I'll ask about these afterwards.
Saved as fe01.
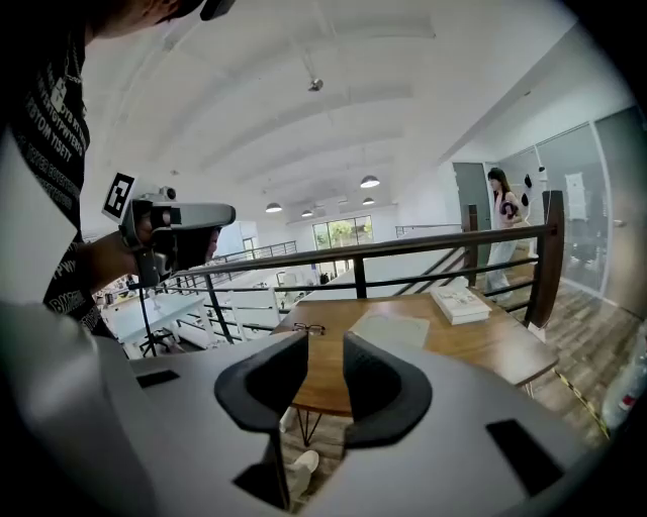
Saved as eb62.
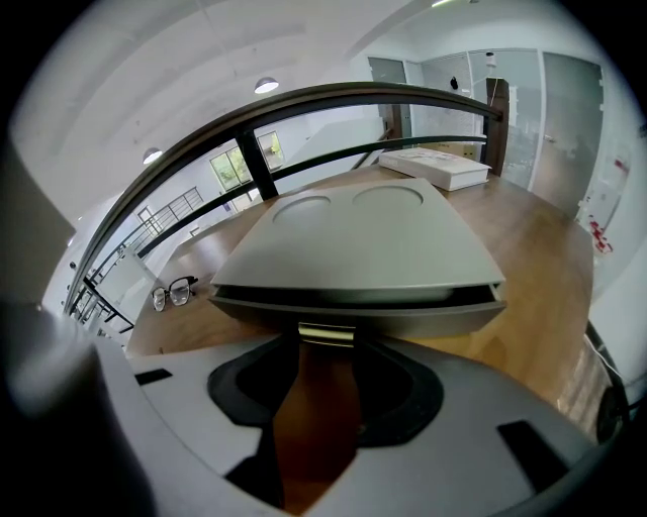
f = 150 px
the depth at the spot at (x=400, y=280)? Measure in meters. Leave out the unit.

0.09

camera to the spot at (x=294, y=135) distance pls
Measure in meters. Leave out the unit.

5.38

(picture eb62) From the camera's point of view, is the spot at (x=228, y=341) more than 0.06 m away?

Yes

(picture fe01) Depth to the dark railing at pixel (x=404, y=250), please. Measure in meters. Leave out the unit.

0.79

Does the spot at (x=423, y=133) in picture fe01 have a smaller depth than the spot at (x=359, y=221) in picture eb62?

No

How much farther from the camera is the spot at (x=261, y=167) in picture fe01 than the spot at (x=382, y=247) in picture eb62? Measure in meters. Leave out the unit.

4.16

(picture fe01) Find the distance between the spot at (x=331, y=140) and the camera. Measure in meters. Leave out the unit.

3.56

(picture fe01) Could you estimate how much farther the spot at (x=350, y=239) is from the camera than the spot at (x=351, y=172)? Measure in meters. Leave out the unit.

2.19

